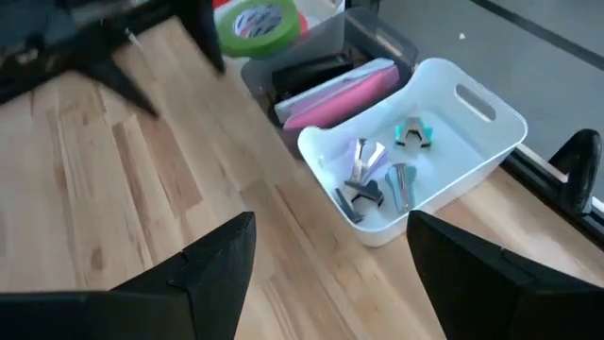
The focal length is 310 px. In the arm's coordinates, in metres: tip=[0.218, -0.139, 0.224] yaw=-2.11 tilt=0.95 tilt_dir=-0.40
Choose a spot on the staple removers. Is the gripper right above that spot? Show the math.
Staple removers: at (364, 191)
Spot straight below the gripper: (364, 315)
Gap right in the picture ≈ 0.014 m
Gap up in the picture ≈ 0.125 m
Picture right, in the arm's axes = (cos(yaw), sin(yaw)) = (cos(-2.11), sin(-2.11)) = (-0.513, -0.858)
Picture up, in the arm's axes = (-sin(yaw), cos(yaw)) = (0.858, -0.513)
Move = gap right × picture right + gap up × picture up = 0.014 × (-0.513, -0.858) + 0.125 × (0.858, -0.513) = (0.100, -0.076) m
Goal = tip + move = (0.218, -0.139) + (0.100, -0.076) = (0.318, -0.215) m
Distance to move = √(0.100² + (-0.076)²) = 0.126 m
Lined up (within 0.02 m)? 0.126 ≥ 0.02, so no
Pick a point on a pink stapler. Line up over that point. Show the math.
Pink stapler: at (341, 94)
Spot straight below the gripper: (364, 315)
Gap right in the picture ≈ -0.002 m
Gap up in the picture ≈ 0.241 m
Picture right, in the arm's axes = (cos(yaw), sin(yaw)) = (cos(-2.11), sin(-2.11)) = (-0.513, -0.858)
Picture up, in the arm's axes = (-sin(yaw), cos(yaw)) = (0.858, -0.513)
Move = gap right × picture right + gap up × picture up = -0.002 × (-0.513, -0.858) + 0.241 × (0.858, -0.513) = (0.208, -0.122) m
Goal = tip + move = (0.218, -0.139) + (0.208, -0.122) = (0.426, -0.261) m
Distance to move = √(0.208² + (-0.122)²) = 0.241 m
Lined up already (within 0.02 m)? 0.241 ≥ 0.02, so no
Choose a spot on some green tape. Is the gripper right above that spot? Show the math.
Green tape: at (255, 22)
Spot straight below the gripper: (364, 315)
Gap right in the picture ≈ -0.120 m
Gap up in the picture ≈ 0.389 m
Picture right, in the arm's axes = (cos(yaw), sin(yaw)) = (cos(-2.11), sin(-2.11)) = (-0.513, -0.858)
Picture up, in the arm's axes = (-sin(yaw), cos(yaw)) = (0.858, -0.513)
Move = gap right × picture right + gap up × picture up = -0.120 × (-0.513, -0.858) + 0.389 × (0.858, -0.513) = (0.395, -0.097) m
Goal = tip + move = (0.218, -0.139) + (0.395, -0.097) = (0.613, -0.236) m
Distance to move = √(0.395² + (-0.097)²) = 0.407 m
Lined up (within 0.02 m)? 0.407 ≥ 0.02, so no
